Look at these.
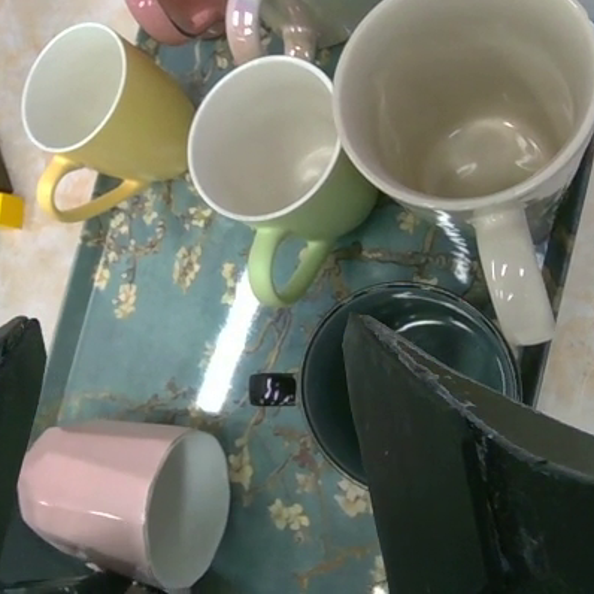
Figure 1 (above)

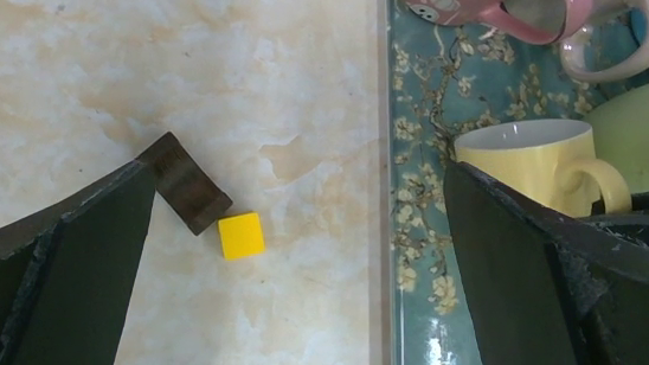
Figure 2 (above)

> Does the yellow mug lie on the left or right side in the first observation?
Left.
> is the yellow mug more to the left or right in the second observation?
Right.
